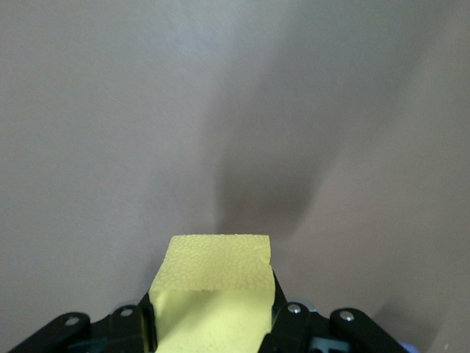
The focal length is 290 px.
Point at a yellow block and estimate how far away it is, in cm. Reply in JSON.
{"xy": [211, 292], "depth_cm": 11.7}
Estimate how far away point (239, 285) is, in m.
0.119
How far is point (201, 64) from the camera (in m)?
0.209
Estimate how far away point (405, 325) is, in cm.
28.1
